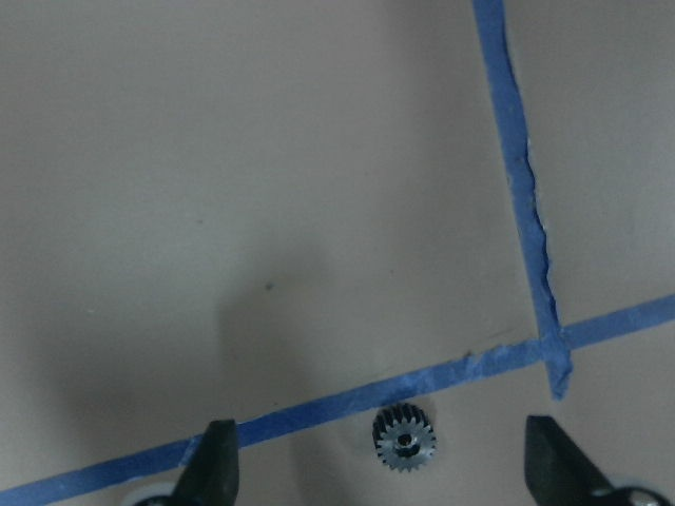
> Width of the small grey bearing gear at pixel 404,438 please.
roughly 2.1 cm
